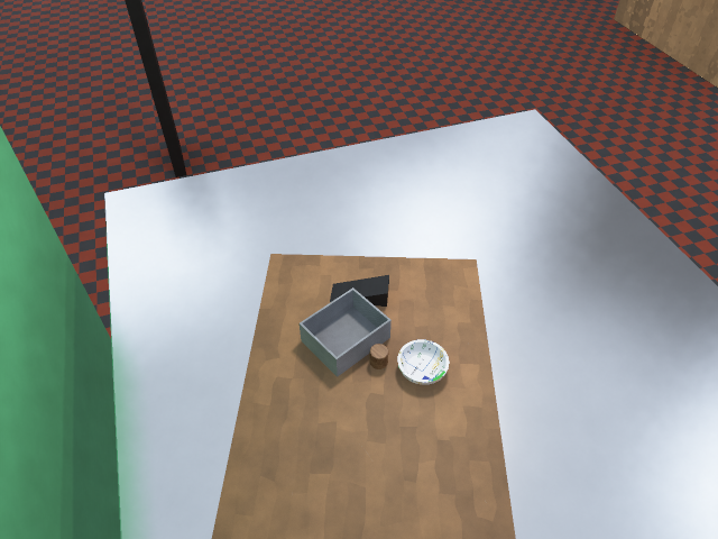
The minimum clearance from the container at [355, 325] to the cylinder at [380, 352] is 0.8 centimeters.
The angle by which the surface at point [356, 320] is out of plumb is 90°.
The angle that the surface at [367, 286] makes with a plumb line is 71°.
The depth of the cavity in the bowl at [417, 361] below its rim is 2.0 centimeters.
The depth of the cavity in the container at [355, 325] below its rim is 4.5 centimeters.
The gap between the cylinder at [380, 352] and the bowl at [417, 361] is 1.6 centimeters.
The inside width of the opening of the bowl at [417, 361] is 7.2 centimeters.
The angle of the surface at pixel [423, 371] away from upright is 90°.
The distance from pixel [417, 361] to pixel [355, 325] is 12.8 centimeters.
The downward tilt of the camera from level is 46°.
